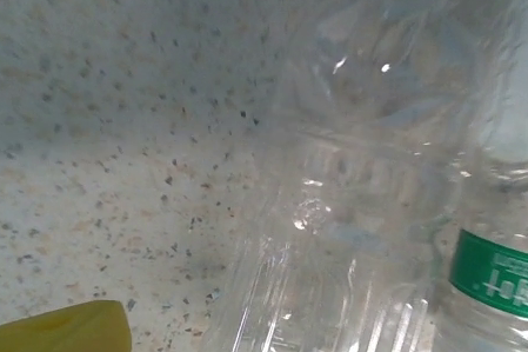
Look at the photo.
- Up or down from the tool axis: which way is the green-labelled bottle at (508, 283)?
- You'd move down.
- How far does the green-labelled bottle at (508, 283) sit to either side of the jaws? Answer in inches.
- Probably 2.0in to the right.
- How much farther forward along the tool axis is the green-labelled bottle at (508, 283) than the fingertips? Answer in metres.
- Looks like 0.036m.
